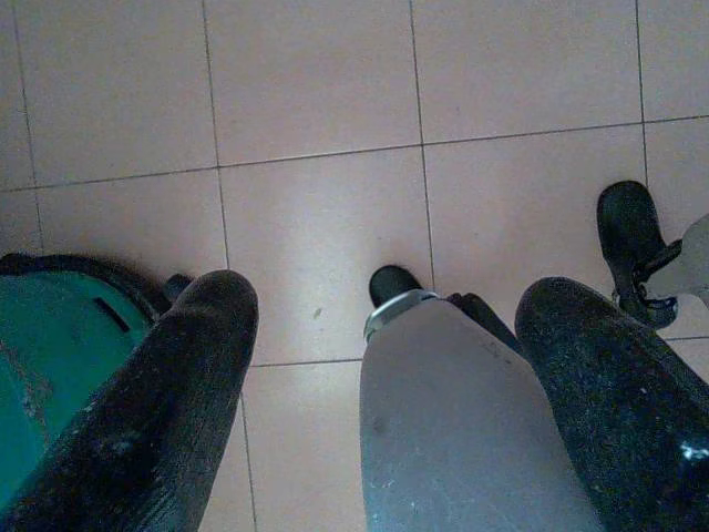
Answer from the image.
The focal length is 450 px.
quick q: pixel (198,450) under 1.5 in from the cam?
no
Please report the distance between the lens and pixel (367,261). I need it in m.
0.620 m.
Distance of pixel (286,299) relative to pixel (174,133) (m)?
Roughly 0.283 m.
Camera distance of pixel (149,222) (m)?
0.638 m.
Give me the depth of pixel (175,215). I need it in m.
The depth is 0.634 m.
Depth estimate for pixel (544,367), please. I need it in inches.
3.6 in, roughly.
